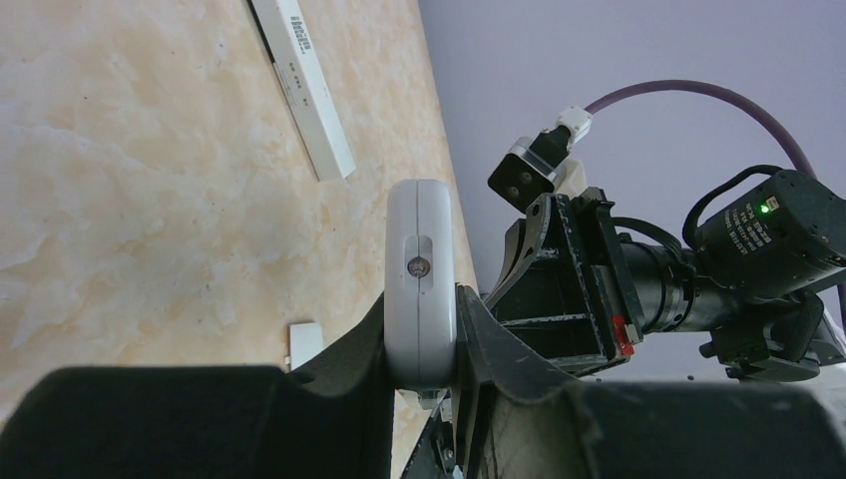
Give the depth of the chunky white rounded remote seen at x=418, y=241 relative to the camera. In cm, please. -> approx. 10.4cm
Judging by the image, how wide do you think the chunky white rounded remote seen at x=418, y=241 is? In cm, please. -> approx. 1.6cm
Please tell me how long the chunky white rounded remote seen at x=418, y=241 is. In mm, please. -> approx. 51mm
